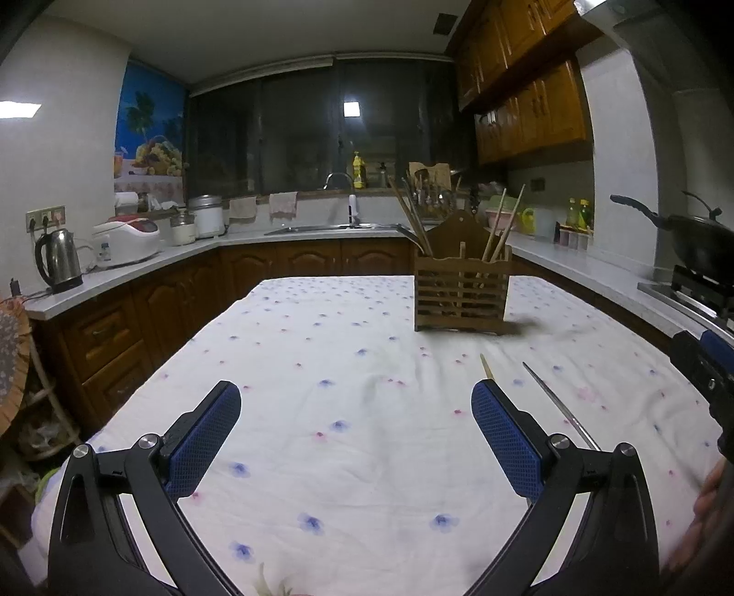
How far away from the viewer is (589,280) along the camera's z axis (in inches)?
19.90

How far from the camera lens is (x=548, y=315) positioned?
1.438 ft

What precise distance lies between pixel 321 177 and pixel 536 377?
203.2cm

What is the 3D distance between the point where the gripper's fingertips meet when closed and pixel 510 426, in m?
0.076

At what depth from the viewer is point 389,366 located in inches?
13.10

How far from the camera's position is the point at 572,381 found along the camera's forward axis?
256 millimetres

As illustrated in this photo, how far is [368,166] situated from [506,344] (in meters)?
1.814

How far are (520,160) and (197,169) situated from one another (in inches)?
96.76

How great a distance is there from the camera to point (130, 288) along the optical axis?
811 mm

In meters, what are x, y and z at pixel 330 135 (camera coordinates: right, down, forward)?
(-0.171, -1.254, 1.881)

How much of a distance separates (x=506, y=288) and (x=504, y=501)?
302 millimetres

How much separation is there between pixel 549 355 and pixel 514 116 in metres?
1.475

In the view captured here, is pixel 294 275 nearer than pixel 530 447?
No

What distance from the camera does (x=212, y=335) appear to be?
412mm

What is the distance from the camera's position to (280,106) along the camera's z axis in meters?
1.827

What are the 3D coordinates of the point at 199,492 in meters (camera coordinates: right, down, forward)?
(-0.117, 0.145, 0.154)

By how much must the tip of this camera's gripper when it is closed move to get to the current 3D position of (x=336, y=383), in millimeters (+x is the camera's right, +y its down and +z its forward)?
(-18, 56, 172)

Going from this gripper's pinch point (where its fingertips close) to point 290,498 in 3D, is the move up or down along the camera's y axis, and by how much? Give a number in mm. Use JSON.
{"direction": "down", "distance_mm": 105}

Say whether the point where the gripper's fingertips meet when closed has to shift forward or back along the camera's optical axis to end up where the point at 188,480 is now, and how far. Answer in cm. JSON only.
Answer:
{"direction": "back", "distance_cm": 7.1}

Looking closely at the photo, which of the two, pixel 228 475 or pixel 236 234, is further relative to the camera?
pixel 236 234

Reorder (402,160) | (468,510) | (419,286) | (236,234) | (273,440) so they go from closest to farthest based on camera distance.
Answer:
(468,510) < (273,440) < (419,286) < (236,234) < (402,160)

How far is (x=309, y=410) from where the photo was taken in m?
0.261

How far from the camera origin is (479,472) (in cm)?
17.4

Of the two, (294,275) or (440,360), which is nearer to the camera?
(440,360)

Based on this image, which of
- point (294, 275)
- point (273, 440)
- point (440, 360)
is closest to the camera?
point (273, 440)

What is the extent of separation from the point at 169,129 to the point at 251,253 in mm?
1452

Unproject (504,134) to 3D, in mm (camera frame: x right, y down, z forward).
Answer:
(892, -988, 1288)
